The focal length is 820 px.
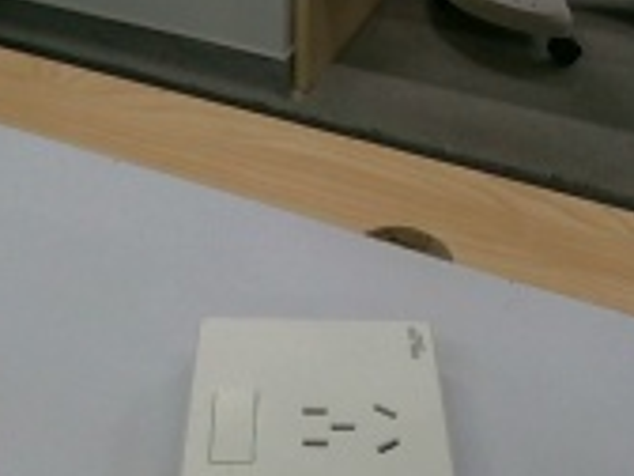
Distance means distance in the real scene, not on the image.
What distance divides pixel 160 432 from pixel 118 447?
0.051ft

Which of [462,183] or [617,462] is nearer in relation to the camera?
[617,462]

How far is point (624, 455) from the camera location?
0.950 feet

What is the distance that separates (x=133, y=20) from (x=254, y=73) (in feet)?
0.91

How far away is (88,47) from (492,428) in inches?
63.25

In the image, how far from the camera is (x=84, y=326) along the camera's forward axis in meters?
0.33

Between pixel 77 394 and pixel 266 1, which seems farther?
pixel 266 1

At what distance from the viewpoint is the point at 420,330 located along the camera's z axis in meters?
0.30

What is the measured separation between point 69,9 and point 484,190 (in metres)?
1.49

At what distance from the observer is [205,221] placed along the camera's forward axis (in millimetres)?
379

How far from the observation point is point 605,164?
152.2cm

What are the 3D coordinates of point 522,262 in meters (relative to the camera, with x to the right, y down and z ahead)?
(0.097, 0.012, 0.396)

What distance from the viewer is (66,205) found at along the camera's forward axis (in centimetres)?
38.4

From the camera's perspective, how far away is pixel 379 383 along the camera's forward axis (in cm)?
27.9

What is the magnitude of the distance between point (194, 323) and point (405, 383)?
9.5 centimetres

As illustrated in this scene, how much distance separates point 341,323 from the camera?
30.0cm

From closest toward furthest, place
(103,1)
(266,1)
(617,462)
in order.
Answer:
(617,462) < (266,1) < (103,1)

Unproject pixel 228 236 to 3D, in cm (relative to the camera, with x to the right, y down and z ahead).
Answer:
(-4.0, -0.1, 37.1)

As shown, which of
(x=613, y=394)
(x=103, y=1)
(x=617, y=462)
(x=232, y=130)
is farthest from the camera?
(x=103, y=1)

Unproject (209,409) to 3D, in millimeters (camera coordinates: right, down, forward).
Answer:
(-36, 57, 269)

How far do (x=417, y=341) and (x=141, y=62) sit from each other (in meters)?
1.52

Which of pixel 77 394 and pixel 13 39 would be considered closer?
pixel 77 394

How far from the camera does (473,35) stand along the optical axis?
1.88m
